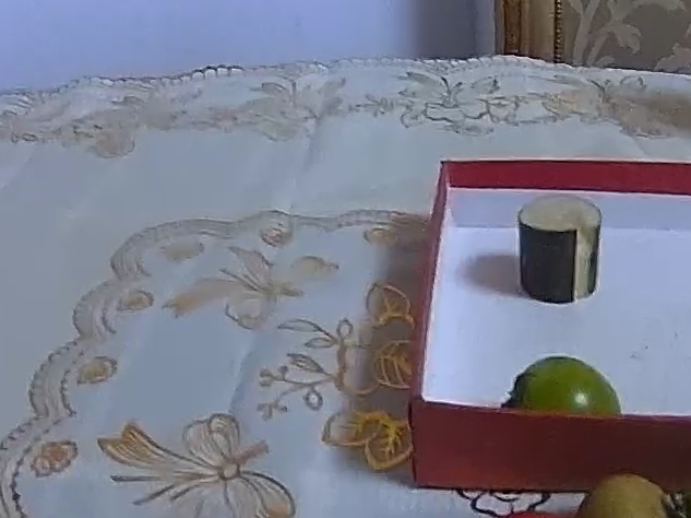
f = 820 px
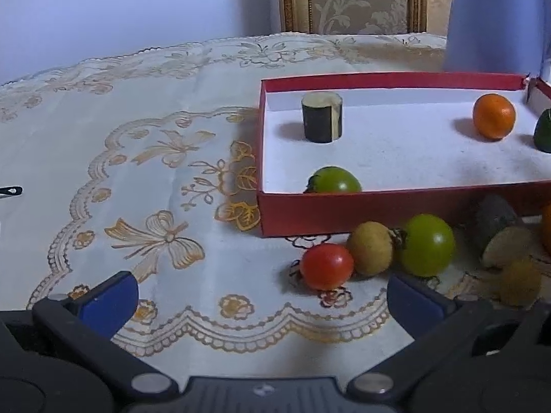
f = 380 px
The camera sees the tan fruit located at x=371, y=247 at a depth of 19.5 cm.
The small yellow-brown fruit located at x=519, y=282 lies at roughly 16.2 cm from the camera.
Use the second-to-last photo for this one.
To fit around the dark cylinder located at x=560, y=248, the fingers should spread 3.4 cm.
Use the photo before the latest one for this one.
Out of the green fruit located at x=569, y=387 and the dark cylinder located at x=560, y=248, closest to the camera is the green fruit.
